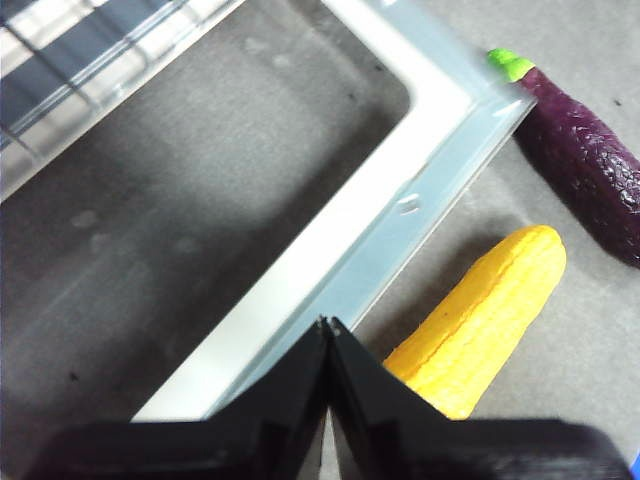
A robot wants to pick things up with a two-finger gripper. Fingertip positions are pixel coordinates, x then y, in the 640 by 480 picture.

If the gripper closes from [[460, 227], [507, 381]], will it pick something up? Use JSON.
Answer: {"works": true}

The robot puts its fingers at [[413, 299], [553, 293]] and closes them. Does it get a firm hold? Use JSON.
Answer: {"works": false, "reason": "slips"}

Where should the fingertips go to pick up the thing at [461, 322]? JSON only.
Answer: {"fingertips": [[414, 259], [520, 382]]}

